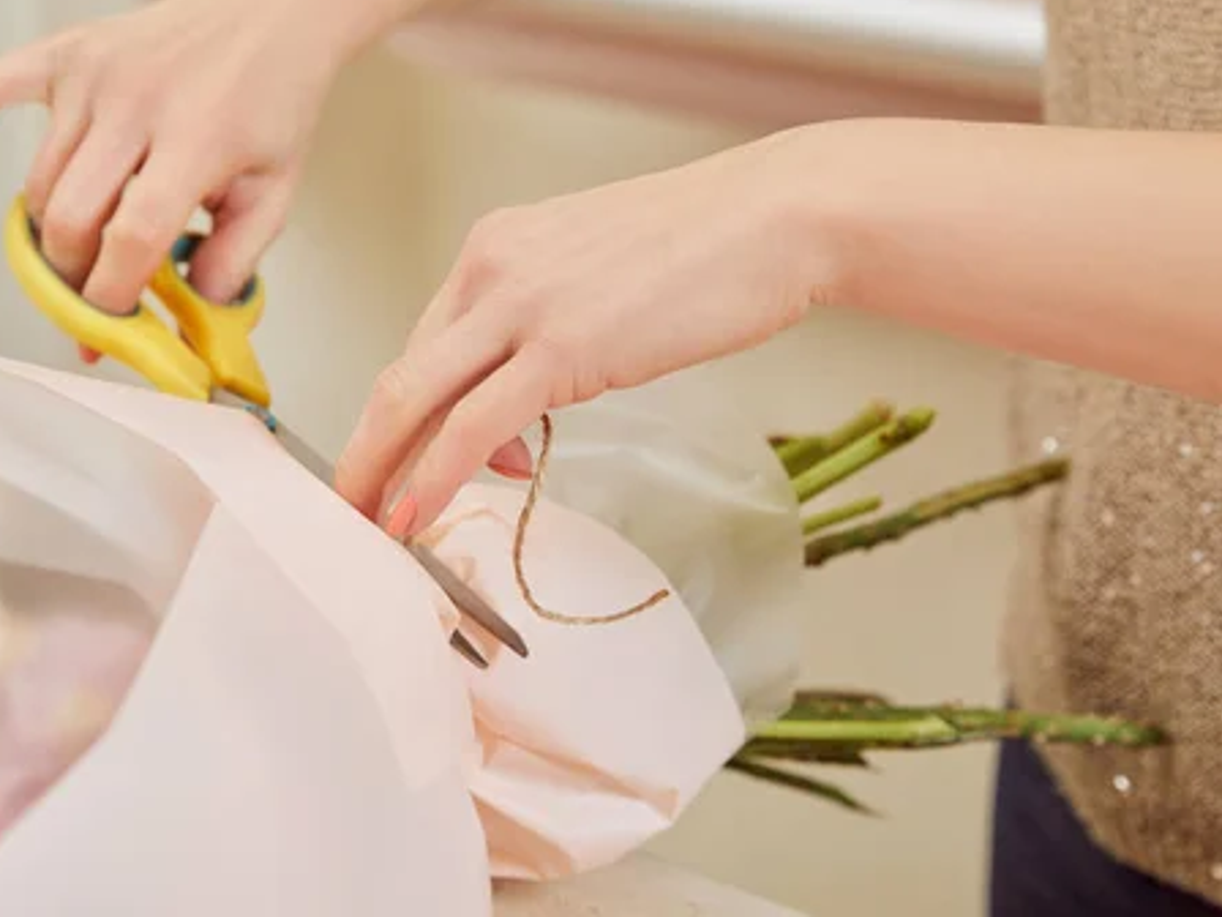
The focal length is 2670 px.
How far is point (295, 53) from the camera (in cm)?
83.9
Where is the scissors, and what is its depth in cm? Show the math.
Location: (208, 372)
Endpoints: (12, 208), (525, 645)
Span in the image = sqrt((525 - 12)**2 + (645 - 208)**2) = 674 px
True span ~ 20.2 cm
Distance from the camera = focal length * true span / span in the image = 2670 * 20.2 / 674 = 80.0 cm
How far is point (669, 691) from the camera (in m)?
0.71
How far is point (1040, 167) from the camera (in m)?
0.63
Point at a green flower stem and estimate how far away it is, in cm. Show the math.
Location: (928, 727)
Endpoints: (754, 732), (1157, 732)
Span in the image = 1157 - 754 = 403 px
True span ~ 11.7 cm
Distance from the camera = focal length * true span / span in the image = 2670 * 11.7 / 403 = 77.5 cm
